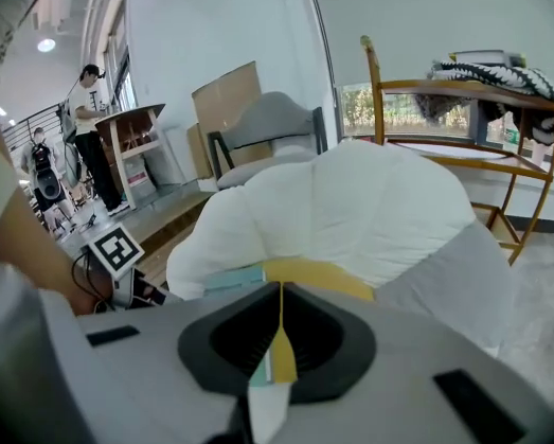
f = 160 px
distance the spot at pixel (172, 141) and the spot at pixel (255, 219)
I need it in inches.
about 49.1 inches
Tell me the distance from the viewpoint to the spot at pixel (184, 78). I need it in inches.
about 35.7 inches
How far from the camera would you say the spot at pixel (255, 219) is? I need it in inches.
about 19.9 inches
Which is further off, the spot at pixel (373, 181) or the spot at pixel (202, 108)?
the spot at pixel (202, 108)
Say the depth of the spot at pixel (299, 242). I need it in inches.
about 19.5 inches
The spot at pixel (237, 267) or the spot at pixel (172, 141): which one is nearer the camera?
the spot at pixel (237, 267)
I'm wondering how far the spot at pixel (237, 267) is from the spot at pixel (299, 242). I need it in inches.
about 8.0 inches
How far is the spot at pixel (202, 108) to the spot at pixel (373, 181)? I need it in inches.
about 48.6 inches
